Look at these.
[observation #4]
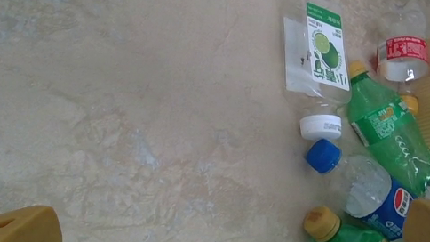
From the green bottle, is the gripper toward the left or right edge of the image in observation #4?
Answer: left
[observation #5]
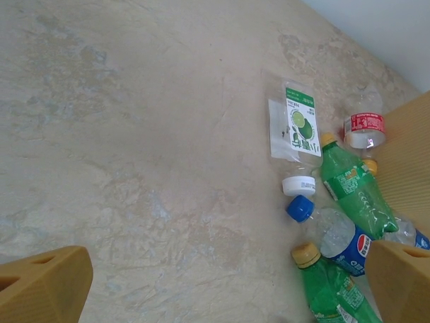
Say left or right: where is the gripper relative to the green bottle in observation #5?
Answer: left
